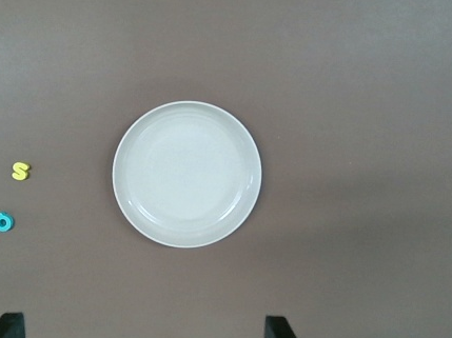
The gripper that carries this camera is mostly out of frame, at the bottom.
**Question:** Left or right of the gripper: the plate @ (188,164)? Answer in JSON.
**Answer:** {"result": "right"}

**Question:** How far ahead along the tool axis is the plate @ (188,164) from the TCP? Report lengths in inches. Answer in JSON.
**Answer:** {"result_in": 15.8}

